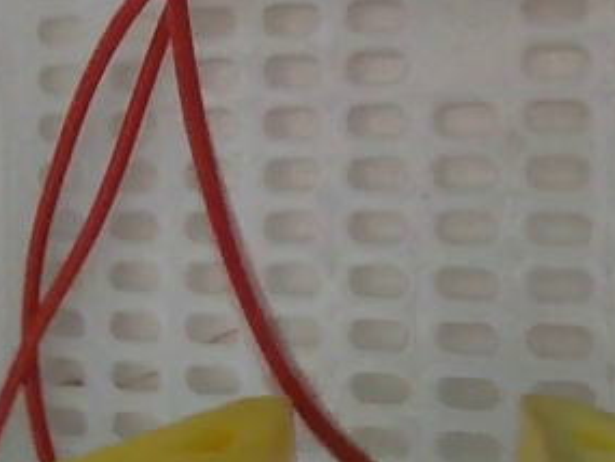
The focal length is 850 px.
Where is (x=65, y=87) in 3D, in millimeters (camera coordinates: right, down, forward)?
(-46, -28, 165)

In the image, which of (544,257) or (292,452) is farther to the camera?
(544,257)

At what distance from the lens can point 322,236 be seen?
153 mm

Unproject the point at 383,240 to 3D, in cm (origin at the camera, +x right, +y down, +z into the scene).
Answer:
(1.3, 0.2, 14.9)

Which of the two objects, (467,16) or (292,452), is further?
(467,16)

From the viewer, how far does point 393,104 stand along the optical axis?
146 mm

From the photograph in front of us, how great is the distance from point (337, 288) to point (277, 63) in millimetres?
42

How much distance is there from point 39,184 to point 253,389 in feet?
0.19

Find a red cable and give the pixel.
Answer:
(173, 50)

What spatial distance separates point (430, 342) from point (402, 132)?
3.7 centimetres

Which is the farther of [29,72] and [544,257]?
[29,72]

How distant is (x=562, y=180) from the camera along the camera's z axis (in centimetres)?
13.9

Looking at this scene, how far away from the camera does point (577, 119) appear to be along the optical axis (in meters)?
0.14

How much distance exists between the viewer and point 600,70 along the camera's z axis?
13.4cm

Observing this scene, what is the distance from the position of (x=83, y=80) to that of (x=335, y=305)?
0.210 feet

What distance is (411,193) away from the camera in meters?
0.15

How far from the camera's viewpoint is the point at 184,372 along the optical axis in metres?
0.16

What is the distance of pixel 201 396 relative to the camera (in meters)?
0.16
